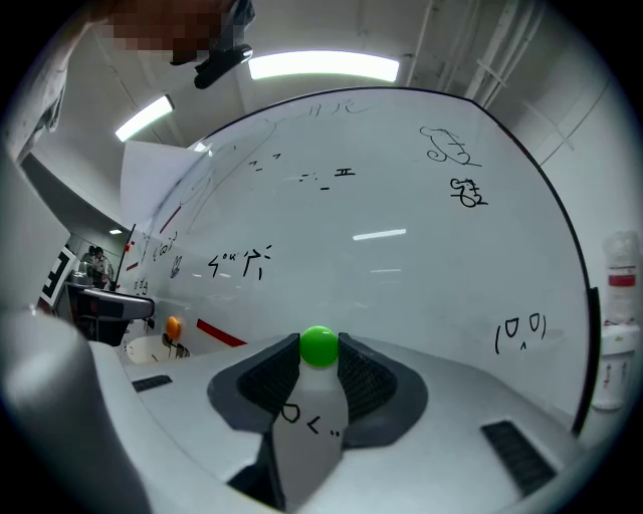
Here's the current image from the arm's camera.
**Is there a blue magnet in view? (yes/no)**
no

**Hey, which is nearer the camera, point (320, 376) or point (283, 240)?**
point (320, 376)

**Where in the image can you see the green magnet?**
(319, 344)

